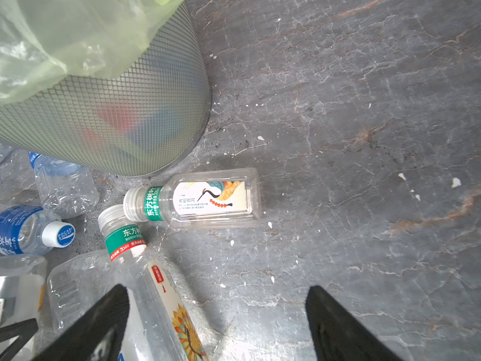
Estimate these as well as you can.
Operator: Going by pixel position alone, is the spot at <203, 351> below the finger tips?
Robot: yes
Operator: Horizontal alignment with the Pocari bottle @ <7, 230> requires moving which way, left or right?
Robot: left
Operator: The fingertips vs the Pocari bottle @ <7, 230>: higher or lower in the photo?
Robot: lower
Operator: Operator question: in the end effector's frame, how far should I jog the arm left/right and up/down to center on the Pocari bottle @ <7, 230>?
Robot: 26.3 cm to the left / 8.7 cm down
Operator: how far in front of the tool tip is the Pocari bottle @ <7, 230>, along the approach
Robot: 14.6 cm
